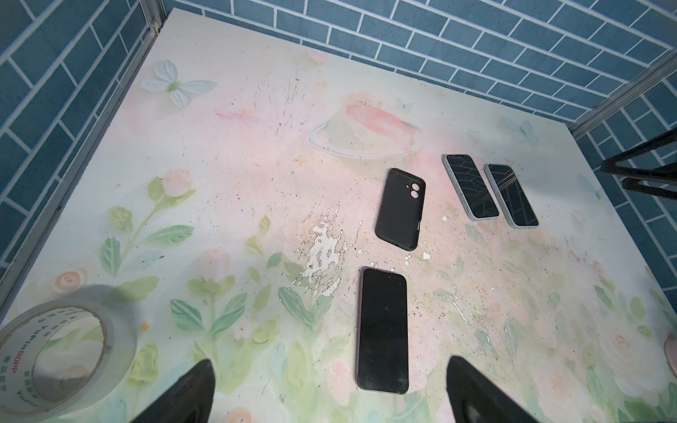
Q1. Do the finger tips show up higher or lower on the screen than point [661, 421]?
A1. The finger tips are higher in the 2D image.

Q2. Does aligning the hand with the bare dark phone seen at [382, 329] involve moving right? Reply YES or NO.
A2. YES

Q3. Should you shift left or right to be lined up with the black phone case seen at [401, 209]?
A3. right

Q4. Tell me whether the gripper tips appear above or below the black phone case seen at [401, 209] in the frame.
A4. The gripper tips appear below the black phone case seen at [401, 209] in the frame.

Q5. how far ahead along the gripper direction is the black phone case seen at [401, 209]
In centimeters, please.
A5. 33.3 centimeters in the pointing direction.

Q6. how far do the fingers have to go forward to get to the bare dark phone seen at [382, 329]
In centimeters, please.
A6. Approximately 17.1 centimeters.

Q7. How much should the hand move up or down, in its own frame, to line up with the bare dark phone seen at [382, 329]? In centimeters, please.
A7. The up/down offset of the bare dark phone seen at [382, 329] from the tool axis, in the gripper's frame, is 17.0 centimeters down.

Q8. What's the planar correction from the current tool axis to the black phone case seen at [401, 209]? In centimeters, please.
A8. You'd move 13.4 centimeters to the right and 7.0 centimeters down.

